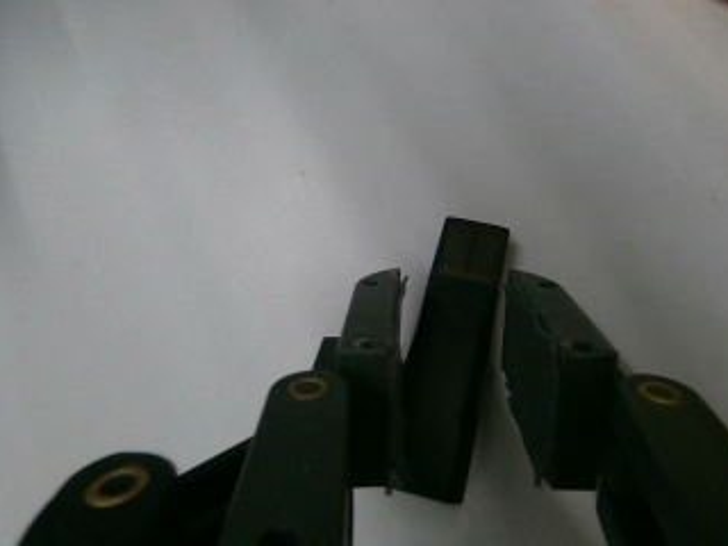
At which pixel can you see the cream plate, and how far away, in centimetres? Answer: No cream plate visible
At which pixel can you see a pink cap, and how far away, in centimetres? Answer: Not in the image
